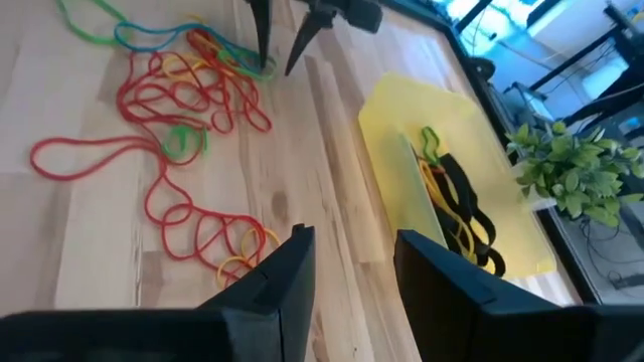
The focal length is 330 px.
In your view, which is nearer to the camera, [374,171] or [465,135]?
[374,171]

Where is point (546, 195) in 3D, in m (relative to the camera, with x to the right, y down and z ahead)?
(0.285, 0.018, 0.423)

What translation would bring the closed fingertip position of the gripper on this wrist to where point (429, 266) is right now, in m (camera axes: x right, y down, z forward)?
(0.013, 0.002, -0.033)

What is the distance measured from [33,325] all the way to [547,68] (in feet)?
16.398

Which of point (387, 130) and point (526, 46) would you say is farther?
point (526, 46)

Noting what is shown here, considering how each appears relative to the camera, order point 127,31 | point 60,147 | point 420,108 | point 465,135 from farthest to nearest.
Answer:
point 465,135 > point 420,108 > point 127,31 > point 60,147

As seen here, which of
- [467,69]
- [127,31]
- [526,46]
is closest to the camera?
[127,31]

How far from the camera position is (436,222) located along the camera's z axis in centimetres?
29.5

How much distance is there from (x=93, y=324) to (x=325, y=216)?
286 mm

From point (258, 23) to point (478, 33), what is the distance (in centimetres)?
396.9

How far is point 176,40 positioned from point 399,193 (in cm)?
27.7

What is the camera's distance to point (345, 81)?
17.62 inches

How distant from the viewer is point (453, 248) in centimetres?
36.1

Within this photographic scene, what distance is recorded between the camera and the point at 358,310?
28.7 centimetres

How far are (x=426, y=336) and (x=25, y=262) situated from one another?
0.229m

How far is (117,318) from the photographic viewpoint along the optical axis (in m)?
0.034

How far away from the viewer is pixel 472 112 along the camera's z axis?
19.17 inches

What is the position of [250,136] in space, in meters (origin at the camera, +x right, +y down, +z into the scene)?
(-0.077, -0.044, 0.319)

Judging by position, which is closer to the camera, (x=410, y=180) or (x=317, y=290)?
(x=317, y=290)

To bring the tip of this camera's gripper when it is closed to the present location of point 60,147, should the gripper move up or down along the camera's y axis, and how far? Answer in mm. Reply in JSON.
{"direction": "up", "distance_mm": 43}

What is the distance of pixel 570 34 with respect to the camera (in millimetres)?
3889

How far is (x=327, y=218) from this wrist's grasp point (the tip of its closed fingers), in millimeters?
210

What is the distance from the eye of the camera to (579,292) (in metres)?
0.496

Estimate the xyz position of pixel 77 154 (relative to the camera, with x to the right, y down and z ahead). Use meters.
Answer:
(-0.180, -0.019, 0.231)

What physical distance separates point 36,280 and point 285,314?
20.8 centimetres

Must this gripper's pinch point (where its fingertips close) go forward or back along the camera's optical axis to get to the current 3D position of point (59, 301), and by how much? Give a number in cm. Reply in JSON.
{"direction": "forward", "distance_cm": 7.9}

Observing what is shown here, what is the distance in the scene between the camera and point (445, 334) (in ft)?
0.230
